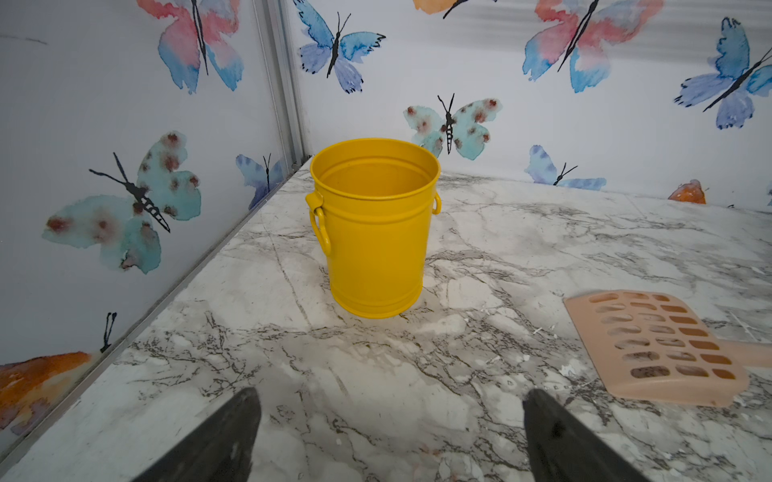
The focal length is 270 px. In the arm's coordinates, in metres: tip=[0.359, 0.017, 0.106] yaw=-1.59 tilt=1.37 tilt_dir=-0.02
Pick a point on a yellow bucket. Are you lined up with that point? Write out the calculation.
Yellow bucket: pixel (374, 227)
Spot straight below the gripper: below the image
Error right in the image ≈ -0.011 m
Error up in the image ≈ 0.106 m
Image right, in the arm's axes = (cos(yaw), sin(yaw)) = (cos(-1.59), sin(-1.59)) = (-0.019, -1.000)
Image up, in the arm's axes = (-sin(yaw), cos(yaw)) = (1.000, -0.019)
Move = error right × image right + error up × image up = -0.011 × (-0.019, -1.000) + 0.106 × (1.000, -0.019) = (0.106, 0.009) m
New position = tip + move = (0.359, 0.017) + (0.106, 0.009) = (0.465, 0.026) m
Length of the move = √(0.106² + 0.009²) = 0.106 m
Lined up (within 0.02 m)? 0.106 ≥ 0.02, so no
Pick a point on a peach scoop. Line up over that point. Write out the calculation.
Peach scoop: pixel (655, 346)
Spot straight below the gripper: below the image
Error right in the image ≈ 0.200 m
Error up in the image ≈ 0.071 m
Image right, in the arm's axes = (cos(yaw), sin(yaw)) = (cos(-1.59), sin(-1.59)) = (-0.019, -1.000)
Image up, in the arm's axes = (-sin(yaw), cos(yaw)) = (1.000, -0.019)
Move = error right × image right + error up × image up = 0.200 × (-0.019, -1.000) + 0.071 × (1.000, -0.019) = (0.067, -0.201) m
New position = tip + move = (0.359, 0.017) + (0.067, -0.201) = (0.426, -0.184) m
Length of the move = √(0.067² + (-0.201)²) = 0.212 m
Lined up before the move (within 0.02 m)? 0.212 ≥ 0.02, so no
